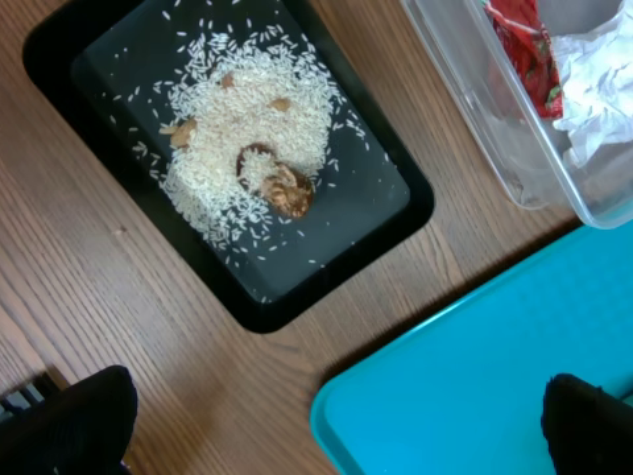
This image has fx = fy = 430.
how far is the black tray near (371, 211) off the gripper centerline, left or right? I'd say 2.4 centimeters to the right.
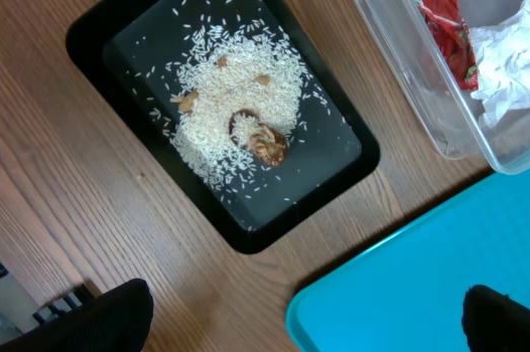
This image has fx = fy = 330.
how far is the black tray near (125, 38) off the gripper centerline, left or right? I'd say 18.3 centimeters to the left.
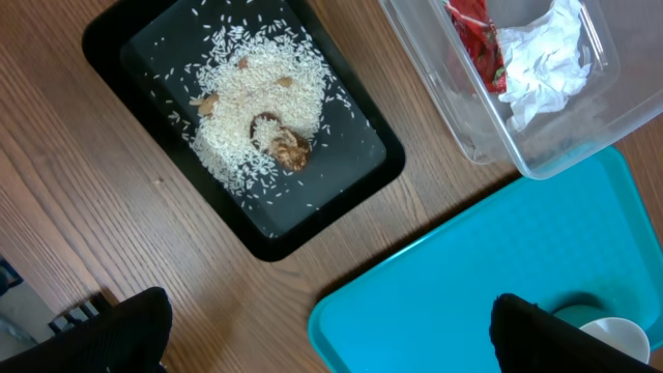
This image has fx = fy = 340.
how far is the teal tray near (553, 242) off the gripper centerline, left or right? I'd say 26.8 centimeters to the right.
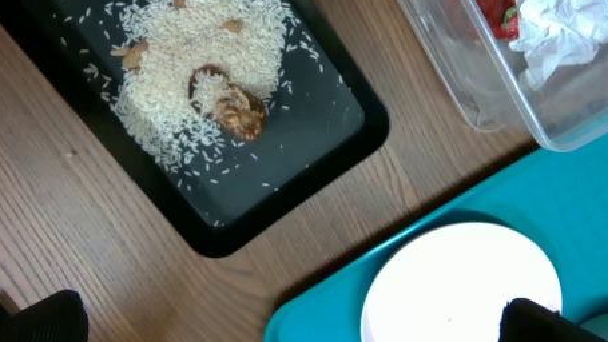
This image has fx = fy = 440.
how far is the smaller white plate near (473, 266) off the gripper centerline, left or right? I'd say 16.4 centimeters to the right.
